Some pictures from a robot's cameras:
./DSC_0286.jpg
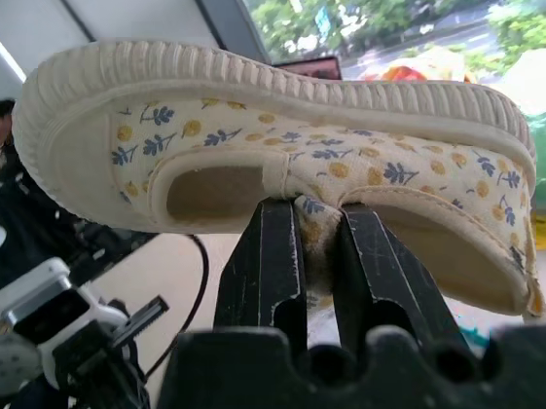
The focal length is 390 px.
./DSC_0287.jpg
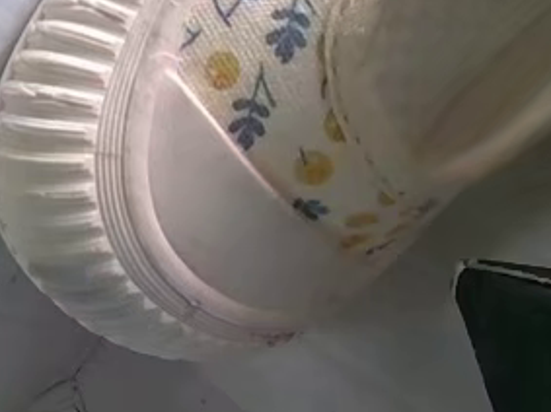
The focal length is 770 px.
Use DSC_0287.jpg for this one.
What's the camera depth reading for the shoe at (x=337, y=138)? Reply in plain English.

Somewhere near 0.115 m.

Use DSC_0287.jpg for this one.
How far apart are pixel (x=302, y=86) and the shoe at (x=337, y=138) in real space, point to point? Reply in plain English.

Approximately 0.010 m.

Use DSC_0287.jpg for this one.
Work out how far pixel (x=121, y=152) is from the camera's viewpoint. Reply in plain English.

Looks like 0.109 m.

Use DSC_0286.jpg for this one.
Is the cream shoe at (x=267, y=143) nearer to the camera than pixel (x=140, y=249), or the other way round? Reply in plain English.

That would be the cream shoe at (x=267, y=143).

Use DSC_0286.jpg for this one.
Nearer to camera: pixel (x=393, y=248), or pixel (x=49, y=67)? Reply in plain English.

Pixel (x=393, y=248) is nearer.

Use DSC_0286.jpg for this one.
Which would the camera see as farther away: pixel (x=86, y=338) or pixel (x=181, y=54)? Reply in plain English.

Pixel (x=86, y=338) is deeper.

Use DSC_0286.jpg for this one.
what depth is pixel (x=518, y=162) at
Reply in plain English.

Maybe 0.135 m.

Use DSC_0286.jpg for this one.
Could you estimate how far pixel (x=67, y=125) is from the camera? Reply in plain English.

The depth is 0.133 m.

